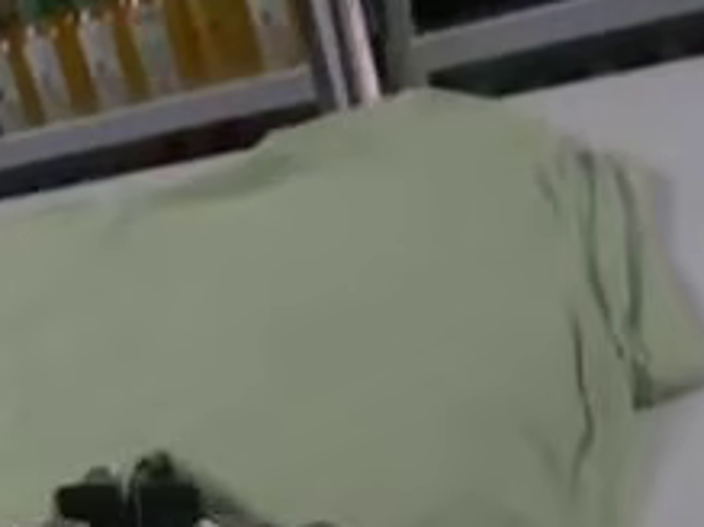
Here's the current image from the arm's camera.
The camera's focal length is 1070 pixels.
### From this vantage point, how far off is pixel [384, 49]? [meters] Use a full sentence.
In camera coordinates, pixel [384, 49] has a depth of 1.187 meters.

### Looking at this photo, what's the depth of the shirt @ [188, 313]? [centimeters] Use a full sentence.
In this image, the depth of the shirt @ [188, 313] is roughly 51.9 centimeters.

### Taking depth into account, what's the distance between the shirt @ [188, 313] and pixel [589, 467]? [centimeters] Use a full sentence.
Taking depth into account, the shirt @ [188, 313] and pixel [589, 467] are 22.9 centimeters apart.

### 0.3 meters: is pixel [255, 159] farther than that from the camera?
Yes.

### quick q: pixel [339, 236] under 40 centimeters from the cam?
No.

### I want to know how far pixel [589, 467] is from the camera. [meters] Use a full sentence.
Seen from the camera, pixel [589, 467] lies at a depth of 0.351 meters.

